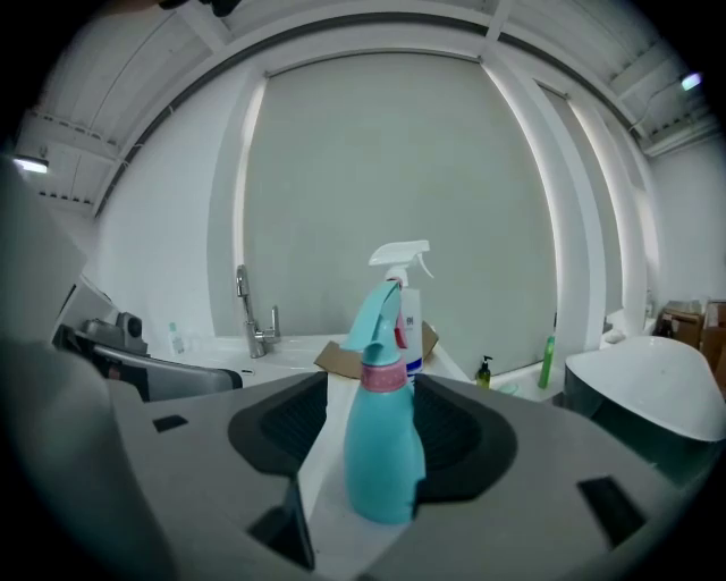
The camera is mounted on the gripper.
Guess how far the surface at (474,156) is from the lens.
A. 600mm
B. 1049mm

A

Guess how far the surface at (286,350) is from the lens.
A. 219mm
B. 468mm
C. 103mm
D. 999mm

B

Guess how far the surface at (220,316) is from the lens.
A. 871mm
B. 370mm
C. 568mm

C

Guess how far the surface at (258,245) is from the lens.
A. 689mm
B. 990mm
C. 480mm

A

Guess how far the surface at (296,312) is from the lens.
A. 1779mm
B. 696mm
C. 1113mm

B

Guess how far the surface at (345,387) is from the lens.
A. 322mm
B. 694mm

A

